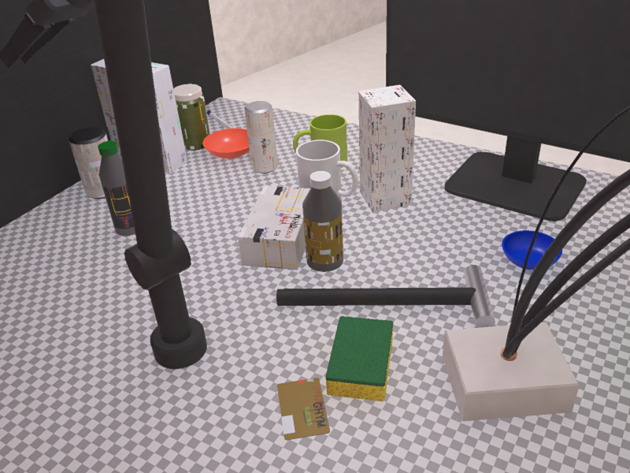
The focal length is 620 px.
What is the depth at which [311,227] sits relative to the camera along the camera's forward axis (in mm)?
930

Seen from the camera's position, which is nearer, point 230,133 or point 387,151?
point 387,151

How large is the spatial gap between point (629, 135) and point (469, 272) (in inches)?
13.73

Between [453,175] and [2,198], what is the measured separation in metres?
0.82

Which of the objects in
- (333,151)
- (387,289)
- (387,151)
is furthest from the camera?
(333,151)

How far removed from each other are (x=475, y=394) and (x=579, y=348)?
20.2cm

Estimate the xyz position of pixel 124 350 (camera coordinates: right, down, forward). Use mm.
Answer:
(-262, 156, 855)

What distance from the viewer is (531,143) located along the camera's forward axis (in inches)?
43.00

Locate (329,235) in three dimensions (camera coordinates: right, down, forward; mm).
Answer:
(22, -2, 933)

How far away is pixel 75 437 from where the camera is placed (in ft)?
2.43

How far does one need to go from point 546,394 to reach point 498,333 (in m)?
0.10

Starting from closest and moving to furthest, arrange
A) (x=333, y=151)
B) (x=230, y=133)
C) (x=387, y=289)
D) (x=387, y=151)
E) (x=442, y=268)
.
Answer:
(x=387, y=289)
(x=442, y=268)
(x=387, y=151)
(x=333, y=151)
(x=230, y=133)

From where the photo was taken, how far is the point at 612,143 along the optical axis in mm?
1003

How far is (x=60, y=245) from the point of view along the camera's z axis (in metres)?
1.07

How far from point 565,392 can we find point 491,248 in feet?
1.08

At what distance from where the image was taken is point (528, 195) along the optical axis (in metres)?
1.10

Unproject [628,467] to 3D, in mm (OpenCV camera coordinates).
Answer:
(336, 248, 668)

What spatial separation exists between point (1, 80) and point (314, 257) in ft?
2.02

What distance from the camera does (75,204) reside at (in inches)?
46.45

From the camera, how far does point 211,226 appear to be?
1.09 m

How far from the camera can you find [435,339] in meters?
0.84

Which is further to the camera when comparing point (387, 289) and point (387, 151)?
point (387, 151)

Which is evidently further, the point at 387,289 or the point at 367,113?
the point at 367,113
